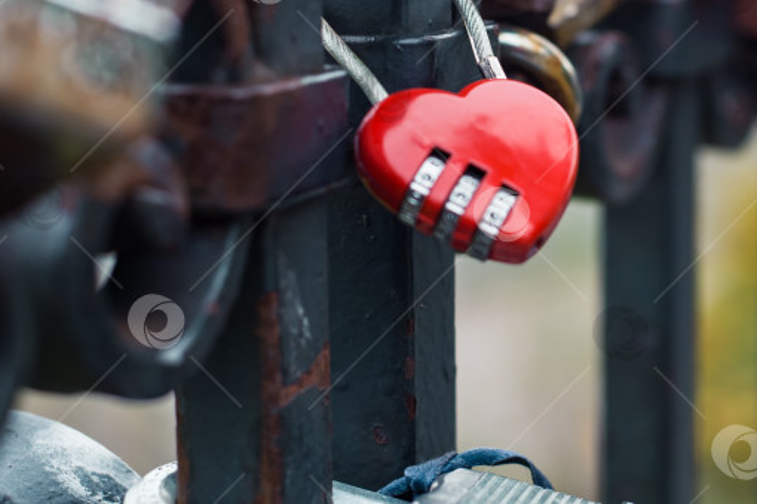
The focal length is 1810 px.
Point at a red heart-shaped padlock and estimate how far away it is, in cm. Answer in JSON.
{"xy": [477, 148], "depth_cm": 33.4}
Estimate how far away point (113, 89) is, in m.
0.27
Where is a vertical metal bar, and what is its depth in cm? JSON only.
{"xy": [367, 237], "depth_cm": 37.3}
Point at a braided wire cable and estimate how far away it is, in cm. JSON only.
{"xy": [477, 31], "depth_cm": 36.4}
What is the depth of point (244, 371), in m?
0.33
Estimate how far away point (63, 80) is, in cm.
26.1
